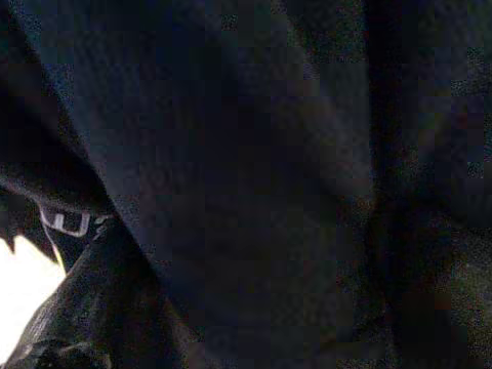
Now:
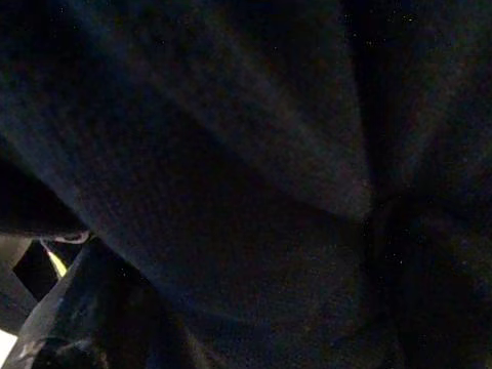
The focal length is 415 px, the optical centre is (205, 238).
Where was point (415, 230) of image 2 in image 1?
on the gripper
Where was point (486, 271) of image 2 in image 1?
on the gripper
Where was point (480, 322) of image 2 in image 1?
on the gripper
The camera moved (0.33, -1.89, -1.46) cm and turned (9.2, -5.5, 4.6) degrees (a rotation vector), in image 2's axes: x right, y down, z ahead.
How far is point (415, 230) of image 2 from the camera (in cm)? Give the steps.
In image 1: it moves with the camera, so can't triangulate
Depth ≈ 7.5 cm
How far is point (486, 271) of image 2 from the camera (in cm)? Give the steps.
In image 1: it moves with the camera, so can't triangulate
Depth ≈ 6.2 cm
